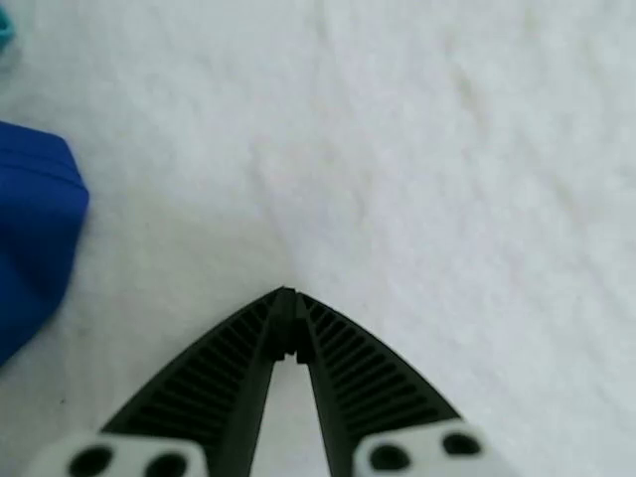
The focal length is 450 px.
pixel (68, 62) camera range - 12.0 cm.
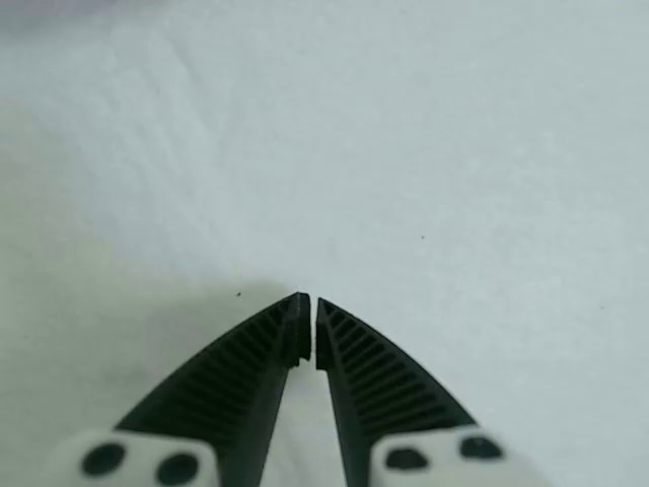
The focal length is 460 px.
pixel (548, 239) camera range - 14.1 cm.
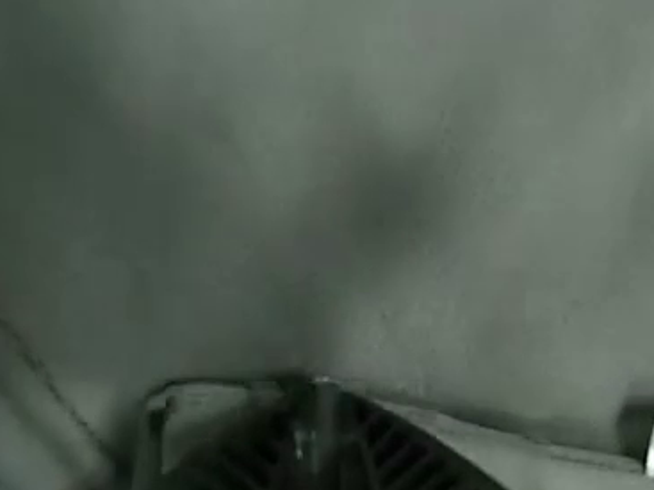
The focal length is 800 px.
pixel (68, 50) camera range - 11.2 cm.
